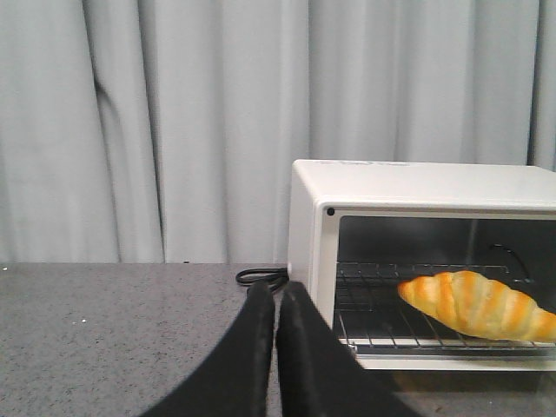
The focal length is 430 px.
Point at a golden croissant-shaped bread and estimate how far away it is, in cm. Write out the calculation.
Position in the image: (473, 304)
Endpoints: (468, 334), (490, 280)
Size in the image = sqrt((490 - 468)**2 + (334 - 280)**2) = 58 px
True size ~ 5.9 cm
Depth = focal length * true size / size in the image = 430 * 5.9 / 58 = 43.7 cm
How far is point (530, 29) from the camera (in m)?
0.69
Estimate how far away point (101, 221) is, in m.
0.70
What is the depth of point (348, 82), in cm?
68.1
